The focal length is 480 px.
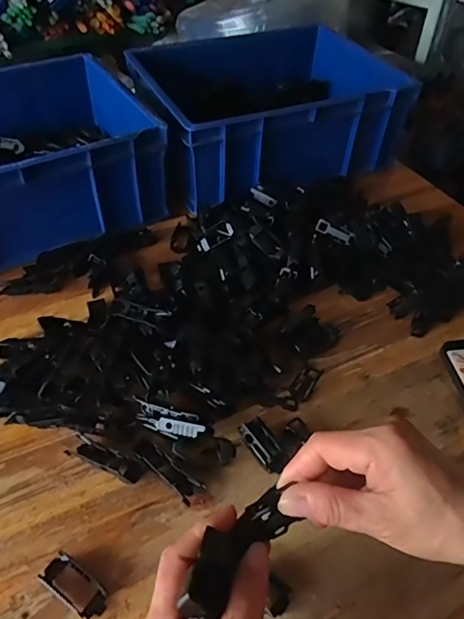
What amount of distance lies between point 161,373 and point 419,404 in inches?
9.45

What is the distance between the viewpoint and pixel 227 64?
727mm

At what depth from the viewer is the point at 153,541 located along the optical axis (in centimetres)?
35.8

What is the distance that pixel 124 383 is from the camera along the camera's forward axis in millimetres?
443

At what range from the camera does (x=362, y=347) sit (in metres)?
0.49

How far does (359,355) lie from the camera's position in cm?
48.3

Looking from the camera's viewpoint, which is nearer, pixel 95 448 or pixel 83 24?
pixel 95 448

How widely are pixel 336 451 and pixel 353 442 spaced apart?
12mm

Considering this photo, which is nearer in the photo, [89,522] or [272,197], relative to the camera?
[89,522]

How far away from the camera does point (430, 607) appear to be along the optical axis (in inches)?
13.13

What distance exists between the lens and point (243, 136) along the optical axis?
1.867 ft

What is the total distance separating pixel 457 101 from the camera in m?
1.04

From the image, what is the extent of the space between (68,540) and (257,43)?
700 mm

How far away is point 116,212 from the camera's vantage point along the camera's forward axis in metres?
0.58

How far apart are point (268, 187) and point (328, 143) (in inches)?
4.39

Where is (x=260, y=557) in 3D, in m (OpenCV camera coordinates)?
(0.016, 0.140, 0.271)

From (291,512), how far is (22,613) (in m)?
0.20

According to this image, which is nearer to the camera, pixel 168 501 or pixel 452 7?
pixel 168 501

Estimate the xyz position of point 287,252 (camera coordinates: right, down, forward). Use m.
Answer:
(0.059, -0.060, 0.511)

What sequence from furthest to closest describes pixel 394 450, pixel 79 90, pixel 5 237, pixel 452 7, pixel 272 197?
pixel 452 7 > pixel 79 90 > pixel 272 197 > pixel 5 237 > pixel 394 450

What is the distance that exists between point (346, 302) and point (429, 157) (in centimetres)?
79.1

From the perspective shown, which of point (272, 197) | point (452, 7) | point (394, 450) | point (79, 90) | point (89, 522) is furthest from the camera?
point (452, 7)

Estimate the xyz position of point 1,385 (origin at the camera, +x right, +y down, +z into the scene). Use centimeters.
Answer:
(-19.9, 6.6, 41.4)
